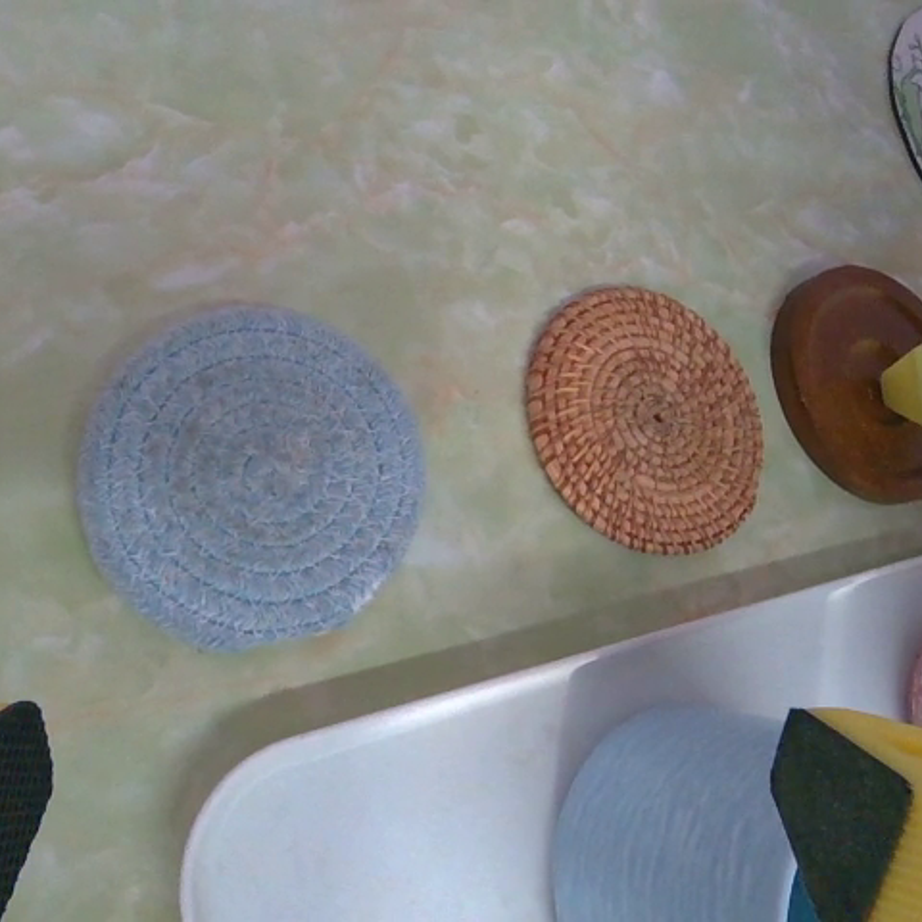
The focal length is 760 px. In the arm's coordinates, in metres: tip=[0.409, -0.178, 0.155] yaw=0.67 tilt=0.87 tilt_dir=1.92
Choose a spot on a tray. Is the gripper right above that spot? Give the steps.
Tray: at (362, 824)
Where the gripper would land: (244, 694)
Gap right in the image ≈ 0.036 m
Gap up in the image ≈ -0.036 m
Image right, in the arm's axes = (cos(yaw), sin(yaw)) = (cos(0.67), sin(0.67)) = (0.784, 0.621)
Image up, in the arm's axes = (-sin(yaw), cos(yaw)) = (-0.621, 0.784)
Move = gap right * image right + gap up * image up = 0.036 * (0.784, 0.621) + (-0.036) * (-0.621, 0.784) = (0.051, -0.006) m
Goal = tip + move = (0.409, -0.178) + (0.051, -0.006) = (0.460, -0.184) m
Length of the move = sqrt(0.051^2 + (-0.006)^2) = 0.051 m
Lined up (within 0.02 m)? 0.051 >= 0.02, so no
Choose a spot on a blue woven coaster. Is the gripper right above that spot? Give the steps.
Blue woven coaster: at (250, 475)
Where the gripper would land: (244, 694)
Gap right in the image ≈ -0.005 m
Gap up in the image ≈ 0.064 m
Image right, in the arm's axes = (cos(yaw), sin(yaw)) = (cos(0.67), sin(0.67)) = (0.784, 0.621)
Image up, in the arm's axes = (-sin(yaw), cos(yaw)) = (-0.621, 0.784)
Move = gap right * image right + gap up * image up = -0.005 * (0.784, 0.621) + 0.064 * (-0.621, 0.784) = (-0.044, 0.047) m
Goal = tip + move = (0.409, -0.178) + (-0.044, 0.047) = (0.365, -0.131) m
Length of the move = sqrt((-0.044)^2 + 0.047^2) = 0.064 m
Lined up (within 0.02 m)? 0.064 >= 0.02, so no
